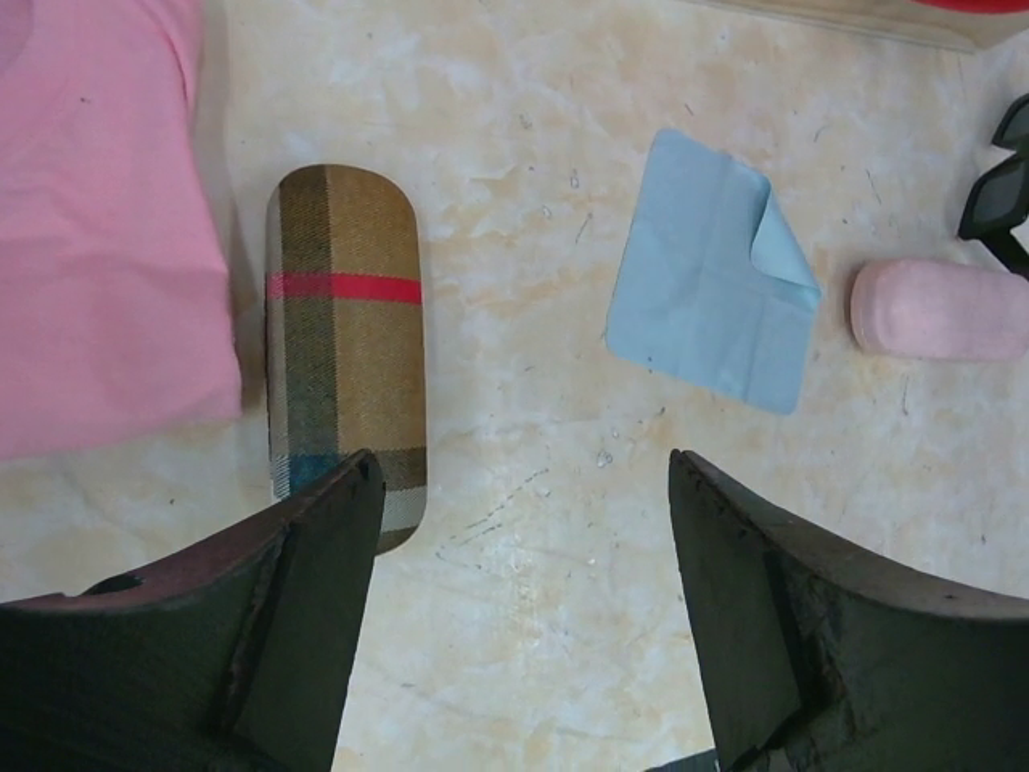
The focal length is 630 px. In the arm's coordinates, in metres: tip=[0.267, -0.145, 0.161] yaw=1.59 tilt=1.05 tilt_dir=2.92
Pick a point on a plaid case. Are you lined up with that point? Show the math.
Plaid case: pixel (348, 346)
Spot straight below the gripper: (420, 467)
Error right in the image ≈ -0.031 m
Error up in the image ≈ 0.047 m
Image right, in the arm's axes = (cos(yaw), sin(yaw)) = (cos(1.59), sin(1.59)) = (-0.019, 1.000)
Image up, in the arm's axes = (-sin(yaw), cos(yaw)) = (-1.000, -0.019)
Move = error right × image right + error up × image up = -0.031 × (-0.019, 1.000) + 0.047 × (-1.000, -0.019) = (-0.046, -0.032) m
Target = tip + move = (0.267, -0.145) + (-0.046, -0.032) = (0.221, -0.177) m
Length of the move = √((-0.046)² + (-0.032)²) = 0.056 m
Lined up (within 0.02 m)? 0.056 ≥ 0.02, so no
